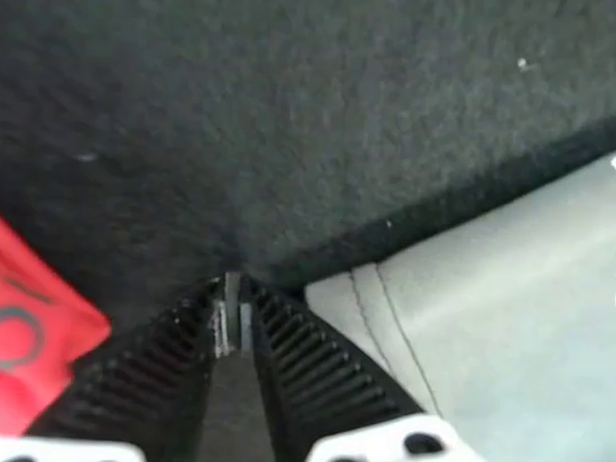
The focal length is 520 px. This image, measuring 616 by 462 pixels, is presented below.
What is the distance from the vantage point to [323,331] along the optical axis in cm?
10.4

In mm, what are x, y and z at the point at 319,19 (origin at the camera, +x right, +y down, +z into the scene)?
(2, -40, 99)

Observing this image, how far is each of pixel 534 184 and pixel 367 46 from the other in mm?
50

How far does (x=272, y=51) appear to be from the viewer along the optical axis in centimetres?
10.1

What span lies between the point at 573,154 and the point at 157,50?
0.298 feet

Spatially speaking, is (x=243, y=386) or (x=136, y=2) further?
(x=243, y=386)

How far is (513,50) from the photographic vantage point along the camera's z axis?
0.10 metres

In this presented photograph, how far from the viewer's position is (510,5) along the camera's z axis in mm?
100

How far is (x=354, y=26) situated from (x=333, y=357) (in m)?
0.06

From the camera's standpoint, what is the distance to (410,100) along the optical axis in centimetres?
10.8

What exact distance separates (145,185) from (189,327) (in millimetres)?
33

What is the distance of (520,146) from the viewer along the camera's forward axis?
115 millimetres

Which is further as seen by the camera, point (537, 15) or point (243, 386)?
point (243, 386)

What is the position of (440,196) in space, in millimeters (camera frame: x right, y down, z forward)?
(30, -8, 120)

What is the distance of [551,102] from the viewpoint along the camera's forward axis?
0.363 feet

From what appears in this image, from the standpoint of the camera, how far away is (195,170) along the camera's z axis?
0.11 meters
